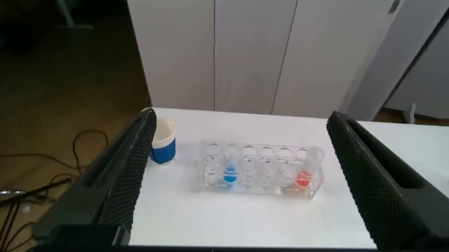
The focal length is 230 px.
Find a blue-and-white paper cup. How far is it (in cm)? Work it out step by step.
Pixel: (163, 152)
Edge pixels: (160, 163), (169, 119)
Apparent size = sqrt((169 - 160)**2 + (163 - 119)**2) = 45 px
Real size ~ 9.9 cm
Distance from the camera = focal length * real size / apparent size = 230 * 9.9 / 45 = 50.6 cm
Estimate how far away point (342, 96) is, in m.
1.102
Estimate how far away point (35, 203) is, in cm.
120.7
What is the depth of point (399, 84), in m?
1.531
